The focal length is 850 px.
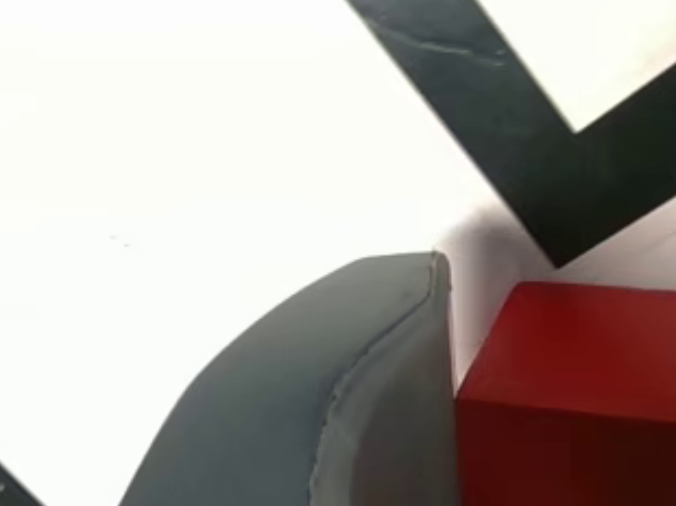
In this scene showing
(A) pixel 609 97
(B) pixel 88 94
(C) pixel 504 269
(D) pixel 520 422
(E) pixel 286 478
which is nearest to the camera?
(E) pixel 286 478

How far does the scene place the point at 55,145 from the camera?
0.190m

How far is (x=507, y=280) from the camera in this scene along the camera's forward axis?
0.519ft

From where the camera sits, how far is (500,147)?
0.148 m

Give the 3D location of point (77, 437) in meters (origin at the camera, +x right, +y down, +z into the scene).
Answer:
(-0.068, 0.049, 0.230)

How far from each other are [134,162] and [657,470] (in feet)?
0.400

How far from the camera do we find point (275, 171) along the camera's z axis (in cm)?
17.0

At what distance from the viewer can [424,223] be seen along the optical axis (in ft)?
0.528

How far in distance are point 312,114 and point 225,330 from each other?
5.7cm

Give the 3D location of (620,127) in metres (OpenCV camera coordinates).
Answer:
(0.047, -0.021, 0.138)

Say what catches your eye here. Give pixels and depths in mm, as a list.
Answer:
- red cube [598,437]: 112 mm

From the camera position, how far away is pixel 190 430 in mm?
92

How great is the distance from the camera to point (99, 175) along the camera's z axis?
189mm

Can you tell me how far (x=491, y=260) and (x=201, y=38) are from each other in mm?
67

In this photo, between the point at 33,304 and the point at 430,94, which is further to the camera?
the point at 33,304

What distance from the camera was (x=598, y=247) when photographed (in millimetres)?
148

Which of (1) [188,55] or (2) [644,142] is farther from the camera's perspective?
(1) [188,55]

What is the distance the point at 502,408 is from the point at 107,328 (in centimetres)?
11.8
